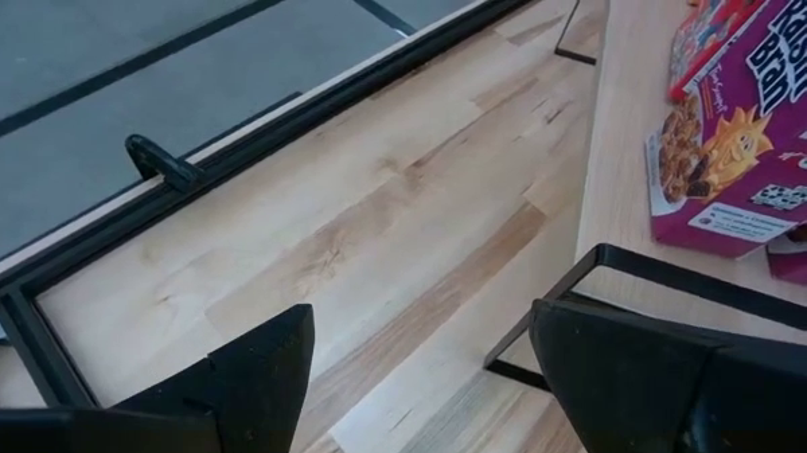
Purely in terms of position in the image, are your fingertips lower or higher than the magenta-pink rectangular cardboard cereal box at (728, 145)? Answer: lower
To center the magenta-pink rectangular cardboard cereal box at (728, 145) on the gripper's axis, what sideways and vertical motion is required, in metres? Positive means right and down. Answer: (0.14, -0.03)
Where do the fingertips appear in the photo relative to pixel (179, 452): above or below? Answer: above
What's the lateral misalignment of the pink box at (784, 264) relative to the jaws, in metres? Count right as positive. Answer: 0.19
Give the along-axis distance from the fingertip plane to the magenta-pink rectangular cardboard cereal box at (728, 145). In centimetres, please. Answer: 9
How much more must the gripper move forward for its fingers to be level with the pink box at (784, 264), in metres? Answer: 0.10
